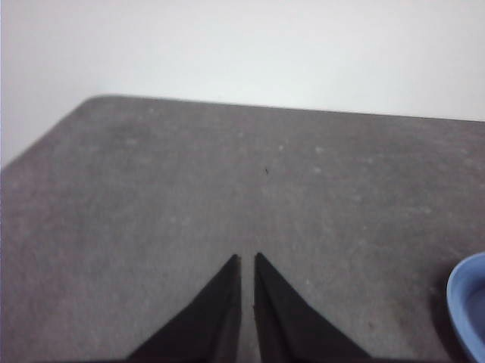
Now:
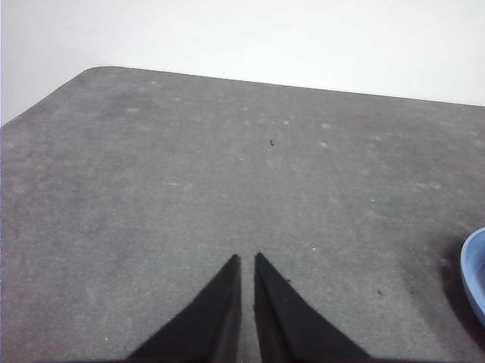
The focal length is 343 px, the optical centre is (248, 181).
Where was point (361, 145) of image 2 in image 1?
[354, 169]
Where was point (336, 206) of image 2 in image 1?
[329, 236]
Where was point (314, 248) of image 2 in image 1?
[308, 281]
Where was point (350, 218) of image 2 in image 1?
[343, 247]
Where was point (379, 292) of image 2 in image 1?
[370, 324]
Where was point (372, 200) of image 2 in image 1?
[364, 228]
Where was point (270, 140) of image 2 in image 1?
[266, 167]
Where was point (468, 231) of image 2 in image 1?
[457, 258]
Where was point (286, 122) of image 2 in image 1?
[280, 148]
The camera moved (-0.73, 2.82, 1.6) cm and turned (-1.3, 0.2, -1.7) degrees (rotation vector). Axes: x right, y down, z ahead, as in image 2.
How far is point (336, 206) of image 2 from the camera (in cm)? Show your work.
Match in image 1: (329, 236)
Lens distortion: small
Corrected for the turn = (329, 236) rotated by (1.3, -0.2, 1.7) degrees = (326, 230)
Disparity in y = 230 − 206 = 24 px
Pixels from centre = 230 − 181 = 49 px
Depth = (focal length × move down − pixels from centre × move ahead) ÷ disparity = (343 × 2.82 − 49 × 1.6) ÷ 24 = (967.26 − 78.4) ÷ 24 = 888.86 ÷ 24 = 37.0 cm
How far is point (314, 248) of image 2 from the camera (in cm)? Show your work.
Match in image 1: (308, 281)
Lens distortion: small
Corrected for the turn = (308, 281) rotated by (1.3, -0.2, 1.7) degrees = (304, 274)
Disparity in y = 274 − 248 = 26 px
Pixels from centre = 274 − 181 = 93 px
Depth = (focal length × move down − pixels from centre × move ahead) ÷ disparity = (343 × 2.82 − 93 × 1.6) ÷ 26 = (967.26 − 148.8) ÷ 26 = 818.46 ÷ 26 = 31.5 cm
